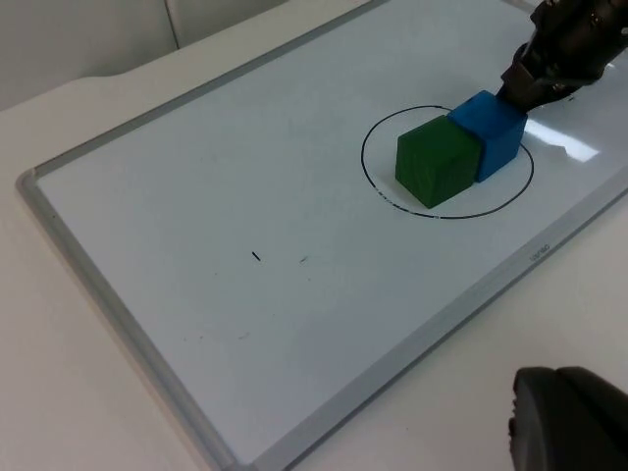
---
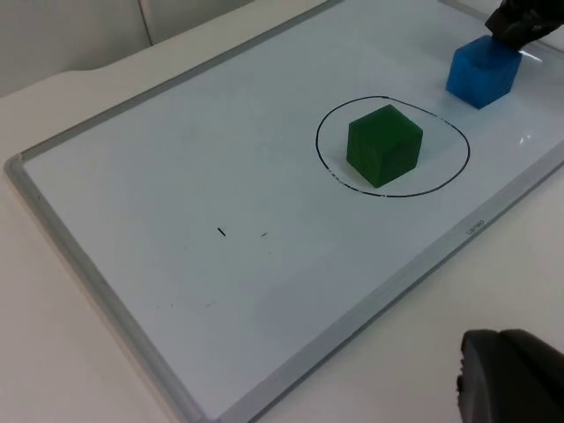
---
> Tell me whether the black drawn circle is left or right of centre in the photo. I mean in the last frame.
right
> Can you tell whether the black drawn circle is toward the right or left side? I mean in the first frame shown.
right
